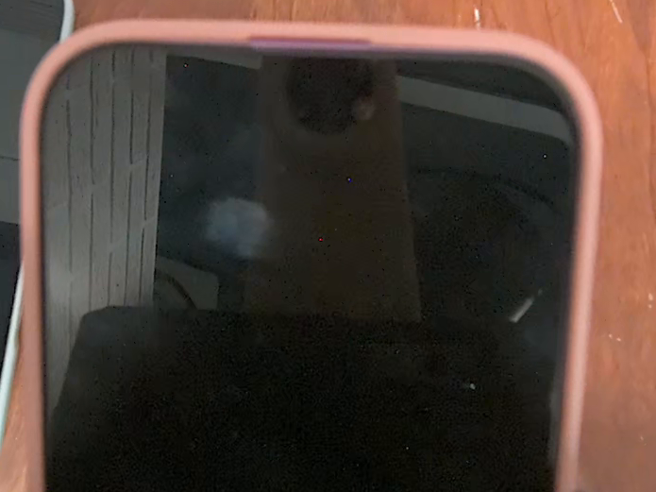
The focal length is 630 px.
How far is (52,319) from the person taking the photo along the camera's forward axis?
83 mm

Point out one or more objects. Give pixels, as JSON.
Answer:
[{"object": "phone", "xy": [306, 262]}]

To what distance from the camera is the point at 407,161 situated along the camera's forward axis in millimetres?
83

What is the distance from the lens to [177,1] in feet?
0.686

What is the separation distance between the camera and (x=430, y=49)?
7.7 cm

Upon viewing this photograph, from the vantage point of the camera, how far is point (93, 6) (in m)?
0.200

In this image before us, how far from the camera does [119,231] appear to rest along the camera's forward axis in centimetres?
8.2

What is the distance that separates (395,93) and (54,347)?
0.054 metres

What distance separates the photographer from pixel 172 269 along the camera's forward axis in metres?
0.083

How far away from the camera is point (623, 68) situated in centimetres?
27.6

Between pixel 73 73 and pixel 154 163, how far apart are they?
0.015m

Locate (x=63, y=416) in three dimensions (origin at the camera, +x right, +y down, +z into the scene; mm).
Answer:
(-35, 20, 86)

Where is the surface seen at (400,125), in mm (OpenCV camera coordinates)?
(9, -15, 81)
